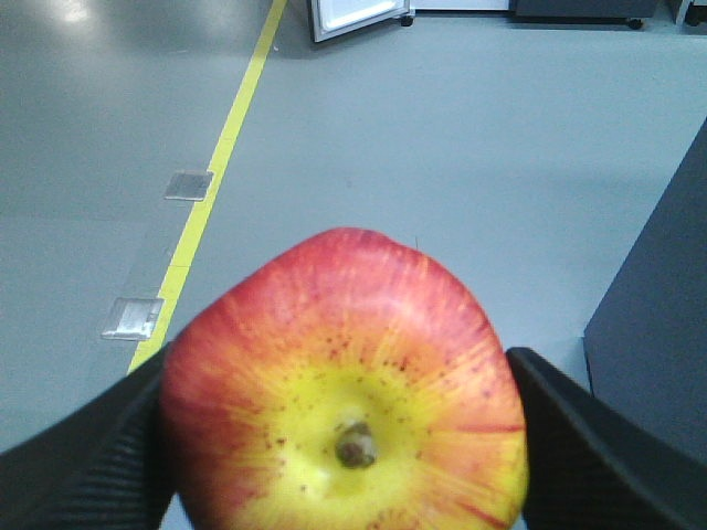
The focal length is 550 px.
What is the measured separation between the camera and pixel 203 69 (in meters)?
1.961

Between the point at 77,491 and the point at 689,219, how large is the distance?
869 mm

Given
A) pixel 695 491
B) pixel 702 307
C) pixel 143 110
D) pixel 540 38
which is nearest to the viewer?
pixel 695 491

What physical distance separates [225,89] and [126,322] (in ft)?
3.022

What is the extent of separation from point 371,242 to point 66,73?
88.46 inches

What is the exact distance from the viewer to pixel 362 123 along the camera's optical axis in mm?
1723

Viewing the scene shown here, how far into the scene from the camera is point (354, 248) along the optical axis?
0.362 ft

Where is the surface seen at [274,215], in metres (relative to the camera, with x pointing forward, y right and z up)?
(1.497, -0.212, 0.089)

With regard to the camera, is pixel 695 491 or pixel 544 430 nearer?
pixel 695 491

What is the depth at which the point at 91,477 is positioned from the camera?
0.080 meters

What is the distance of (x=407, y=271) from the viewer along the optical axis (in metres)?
0.107

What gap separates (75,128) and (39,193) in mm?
296

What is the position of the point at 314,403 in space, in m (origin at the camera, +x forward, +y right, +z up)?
(0.100, -0.007, -0.028)

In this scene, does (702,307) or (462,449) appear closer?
(462,449)

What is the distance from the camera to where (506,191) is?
4.946 feet

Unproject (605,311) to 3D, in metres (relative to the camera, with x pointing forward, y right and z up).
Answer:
(1.087, 0.504, -0.127)

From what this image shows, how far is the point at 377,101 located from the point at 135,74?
0.886 meters

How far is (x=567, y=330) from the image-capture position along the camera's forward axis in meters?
1.232

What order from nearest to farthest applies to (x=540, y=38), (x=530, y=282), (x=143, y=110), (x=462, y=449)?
(x=462, y=449)
(x=530, y=282)
(x=143, y=110)
(x=540, y=38)

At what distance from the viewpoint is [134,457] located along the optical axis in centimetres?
9.4

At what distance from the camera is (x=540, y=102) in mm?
1736

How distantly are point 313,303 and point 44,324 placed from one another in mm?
1427

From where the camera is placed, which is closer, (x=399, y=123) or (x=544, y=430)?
(x=544, y=430)
